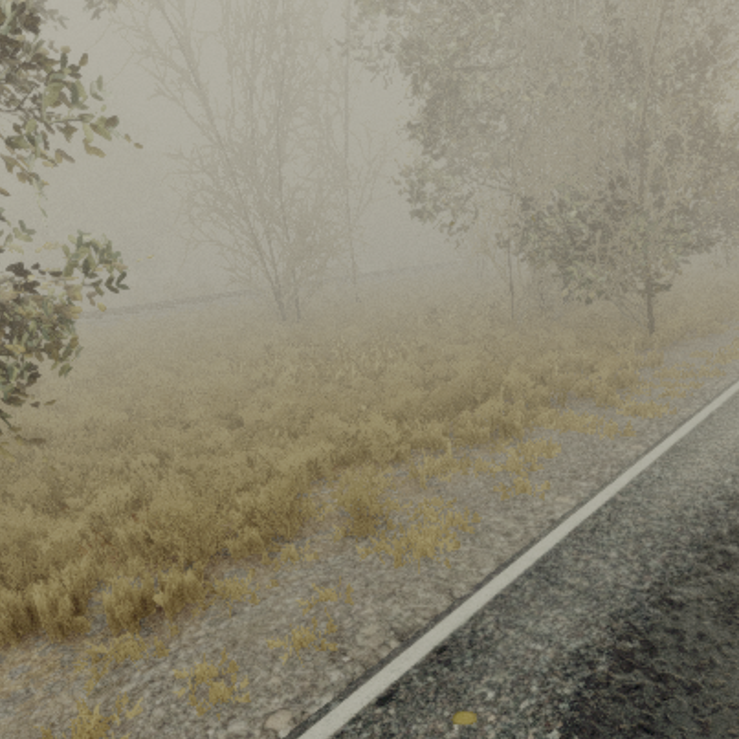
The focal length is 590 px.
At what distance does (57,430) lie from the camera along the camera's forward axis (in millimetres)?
10865

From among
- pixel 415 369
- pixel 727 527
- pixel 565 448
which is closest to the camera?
pixel 727 527

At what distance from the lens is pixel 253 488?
7994mm

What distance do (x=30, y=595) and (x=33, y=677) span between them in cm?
85

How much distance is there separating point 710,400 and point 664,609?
6335 millimetres

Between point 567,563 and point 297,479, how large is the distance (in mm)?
3891

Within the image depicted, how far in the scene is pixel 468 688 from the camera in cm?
353

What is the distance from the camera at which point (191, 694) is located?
411 centimetres

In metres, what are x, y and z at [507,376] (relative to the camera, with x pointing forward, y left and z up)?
(10.09, -2.42, -0.17)

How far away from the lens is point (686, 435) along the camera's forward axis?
7547mm

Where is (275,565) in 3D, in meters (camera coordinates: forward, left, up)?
(5.66, 0.90, -1.94)

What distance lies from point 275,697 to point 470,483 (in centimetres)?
391

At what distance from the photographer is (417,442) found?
8718 millimetres

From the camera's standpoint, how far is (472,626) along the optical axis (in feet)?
13.7

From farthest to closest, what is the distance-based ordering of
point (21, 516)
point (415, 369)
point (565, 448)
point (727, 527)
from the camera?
point (415, 369), point (565, 448), point (21, 516), point (727, 527)

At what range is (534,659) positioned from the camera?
368cm

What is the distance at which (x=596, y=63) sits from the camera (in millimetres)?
14087

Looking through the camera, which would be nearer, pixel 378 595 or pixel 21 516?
pixel 378 595

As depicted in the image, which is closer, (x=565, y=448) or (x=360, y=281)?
(x=565, y=448)

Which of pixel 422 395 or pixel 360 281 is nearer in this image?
pixel 422 395

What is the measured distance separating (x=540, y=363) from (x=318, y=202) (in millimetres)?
13890
